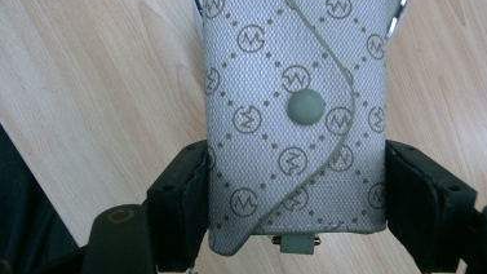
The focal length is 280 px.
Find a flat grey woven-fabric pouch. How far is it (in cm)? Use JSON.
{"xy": [293, 107], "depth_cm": 8.2}
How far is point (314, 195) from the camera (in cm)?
8.5
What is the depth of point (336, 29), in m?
0.083
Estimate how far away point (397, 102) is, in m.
0.272
